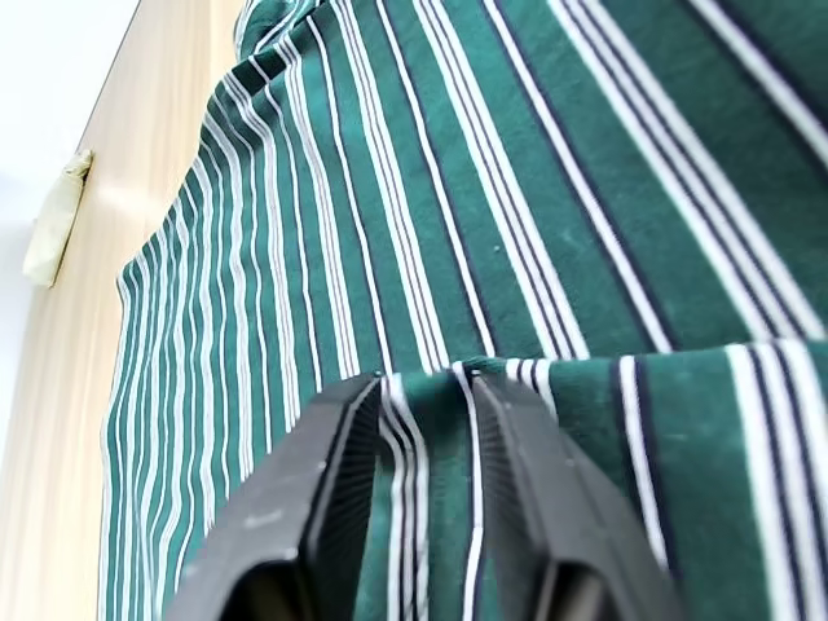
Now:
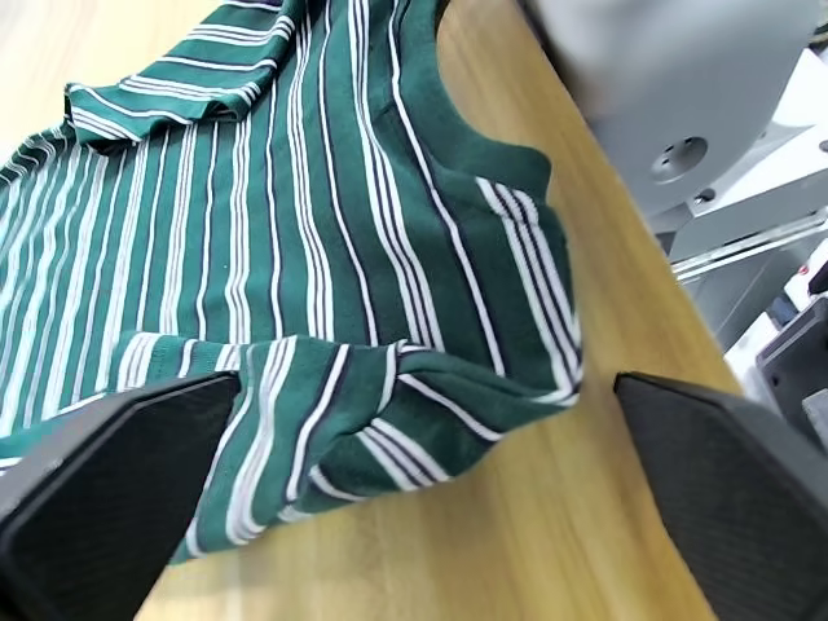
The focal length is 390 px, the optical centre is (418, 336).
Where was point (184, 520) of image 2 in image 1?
on the gripper
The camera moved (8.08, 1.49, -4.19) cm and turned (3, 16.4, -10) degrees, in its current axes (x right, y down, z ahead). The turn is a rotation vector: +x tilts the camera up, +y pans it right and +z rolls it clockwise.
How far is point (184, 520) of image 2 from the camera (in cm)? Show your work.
Same point in image 1: it moves with the camera, so can't triangulate
Depth ≈ 7.5 cm
